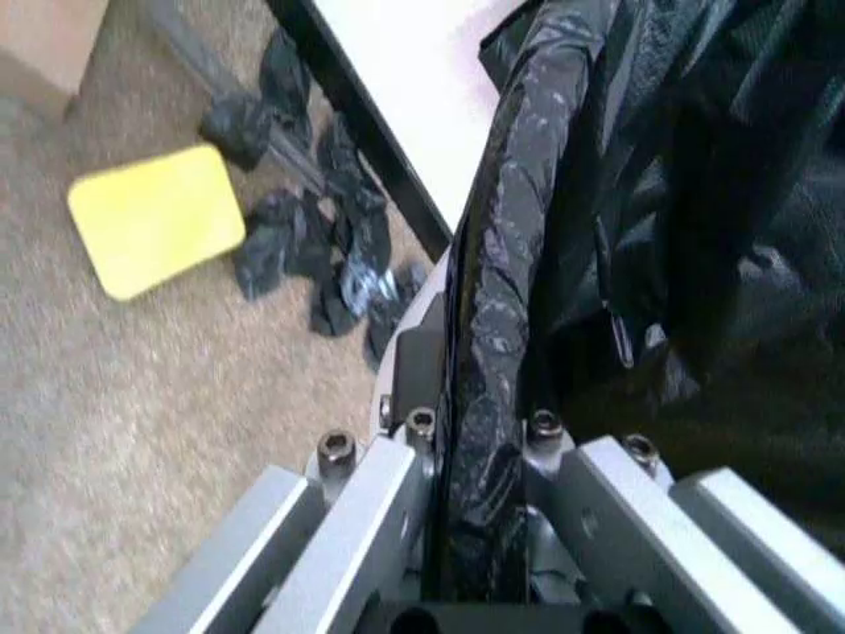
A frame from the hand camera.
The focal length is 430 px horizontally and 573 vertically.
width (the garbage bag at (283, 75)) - 0.052 metres.
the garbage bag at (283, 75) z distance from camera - 0.436 metres.
